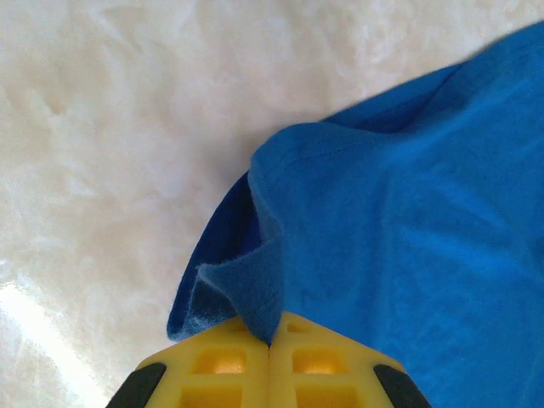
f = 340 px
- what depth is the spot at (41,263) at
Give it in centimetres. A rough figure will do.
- 14cm
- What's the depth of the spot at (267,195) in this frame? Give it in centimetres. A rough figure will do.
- 17cm
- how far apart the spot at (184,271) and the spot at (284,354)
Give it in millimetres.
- 107mm
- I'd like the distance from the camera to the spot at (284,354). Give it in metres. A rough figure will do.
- 0.07m
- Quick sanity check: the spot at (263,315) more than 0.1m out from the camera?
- No
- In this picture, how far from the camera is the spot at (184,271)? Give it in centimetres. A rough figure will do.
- 17cm
